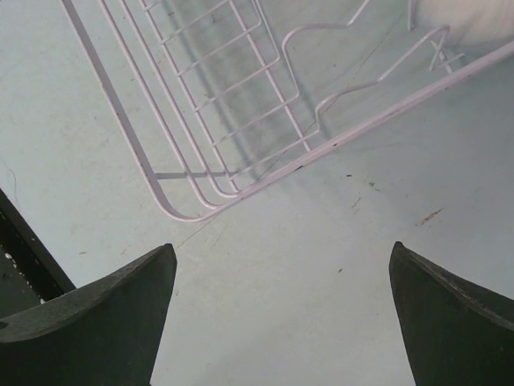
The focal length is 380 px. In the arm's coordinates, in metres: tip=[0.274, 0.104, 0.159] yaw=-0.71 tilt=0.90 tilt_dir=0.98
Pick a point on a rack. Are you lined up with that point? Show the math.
Rack: pixel (236, 113)
Going straight down, the gripper lands at: (311, 232)
Offset right in the picture ≈ -0.059 m
Offset up in the picture ≈ 0.095 m
Picture right, in the arm's axes = (cos(yaw), sin(yaw)) = (cos(-0.71), sin(-0.71)) = (0.758, -0.652)
Picture up, in the arm's axes = (-sin(yaw), cos(yaw)) = (0.652, 0.758)
Move = offset right · picture right + offset up · picture up = -0.059 · (0.758, -0.652) + 0.095 · (0.652, 0.758) = (0.017, 0.110) m
Goal = tip + move = (0.274, 0.104) + (0.017, 0.110) = (0.291, 0.214) m
Length of the move = √(0.017² + 0.110²) = 0.111 m
Lined up (within 0.02 m)? 0.111 ≥ 0.02, so no
